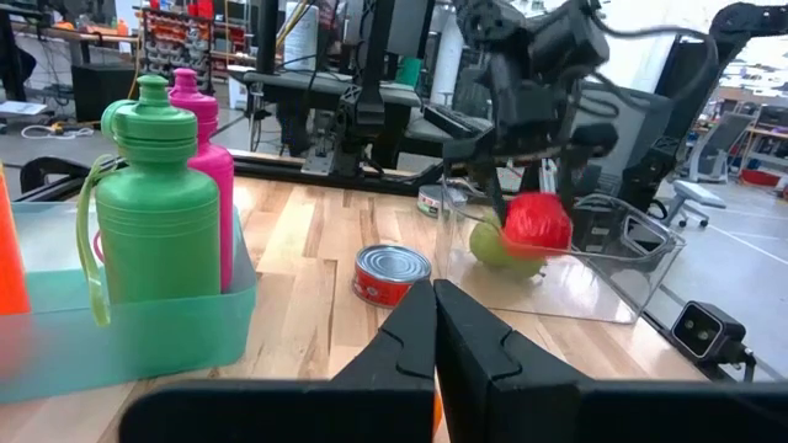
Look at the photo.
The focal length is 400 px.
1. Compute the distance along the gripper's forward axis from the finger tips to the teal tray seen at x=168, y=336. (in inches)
5.1 inches
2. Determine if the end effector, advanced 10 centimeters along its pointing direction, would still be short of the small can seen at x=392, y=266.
yes
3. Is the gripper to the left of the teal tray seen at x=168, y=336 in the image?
no
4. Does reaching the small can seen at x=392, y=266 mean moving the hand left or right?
left
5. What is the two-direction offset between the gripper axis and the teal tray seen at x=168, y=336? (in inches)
6.6 inches to the left, 4.2 inches down
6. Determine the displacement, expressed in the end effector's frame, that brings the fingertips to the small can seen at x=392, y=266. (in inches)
0.7 inches to the left, 5.1 inches down, 11.3 inches forward
